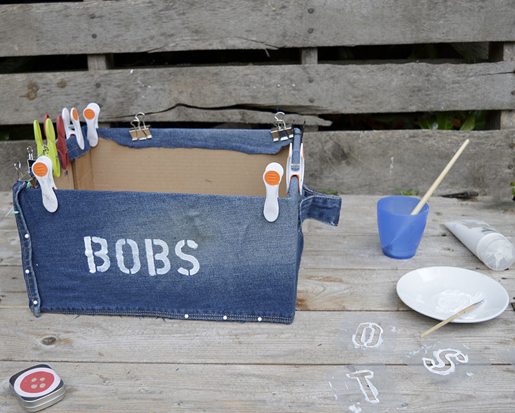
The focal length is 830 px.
Of the blue plastic cup and the paint brush at (x=450, y=318), which is a longer way from the camera? Answer in a sentence.
The blue plastic cup lies farther out.
Of the white ceramic saucer and point (x=205, y=161), which is a longer way from the camera? Answer in a sentence.
Point (x=205, y=161) lies farther out.
Of the white plastic clip at (x=272, y=190) and point (x=453, y=184), which is a longer way from the camera? Answer in a sentence.
Point (x=453, y=184) lies farther out.
Of point (x=248, y=330) and point (x=306, y=80), which is a longer way from the camera? Answer in a sentence.
Point (x=306, y=80) lies farther out.
How far does the blue plastic cup at (x=400, y=226) sit from the paint brush at (x=450, y=318)? Tell me briefly.
Straight line: 20.6 cm.
How far does the denim storage box lie from the point of view of this shot? Tell me briefly.
Somewhere near 104.9 cm.
